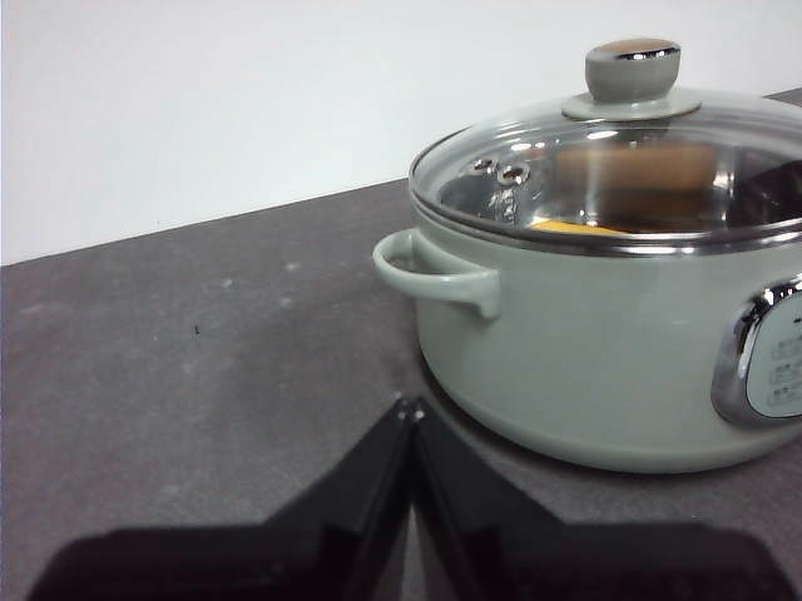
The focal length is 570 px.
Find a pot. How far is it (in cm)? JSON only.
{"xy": [597, 262], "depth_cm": 22.6}
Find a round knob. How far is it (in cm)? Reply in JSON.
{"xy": [628, 69], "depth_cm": 28.0}
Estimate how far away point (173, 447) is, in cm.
35.5
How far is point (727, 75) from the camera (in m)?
0.858
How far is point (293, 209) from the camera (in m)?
0.715
